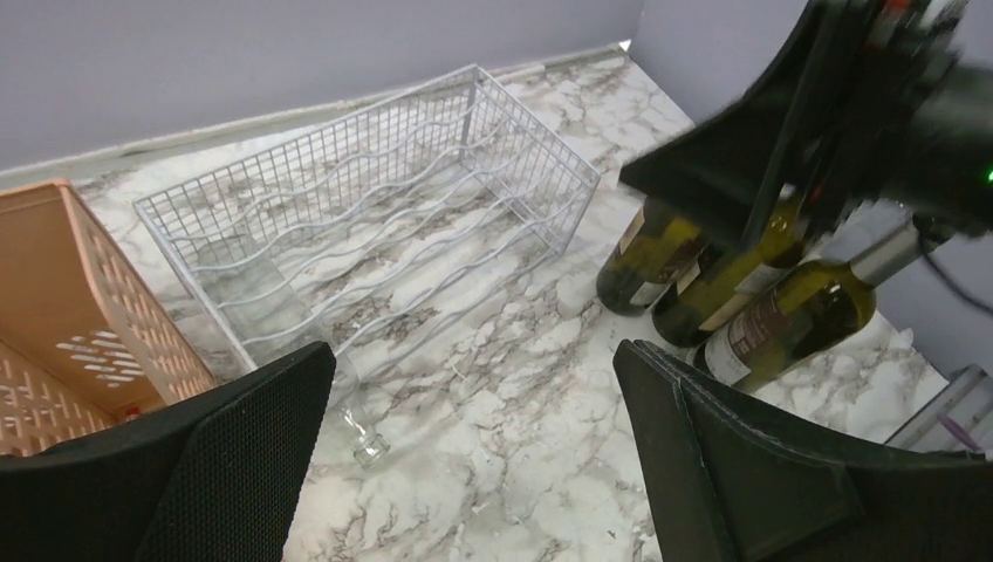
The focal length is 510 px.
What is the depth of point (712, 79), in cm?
84.3
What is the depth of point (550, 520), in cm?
47.5
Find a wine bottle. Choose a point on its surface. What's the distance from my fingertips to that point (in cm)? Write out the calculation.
Where the fingertips would meet: pixel (476, 351), depth: about 14.9 cm
Wine bottle: pixel (815, 309), depth: about 43.5 cm
Ahead = object depth - fingertip depth = 43.5 - 14.9 = 28.6 cm
Right of the fingertips: about 27.9 cm
Down from the fingertips: about 0.1 cm
Total distance = sqrt(ahead^2 + right^2 + down^2) = sqrt(28.6^2 + 27.9^2 + 0.1^2) = 40.0 cm
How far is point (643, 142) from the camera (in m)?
0.80
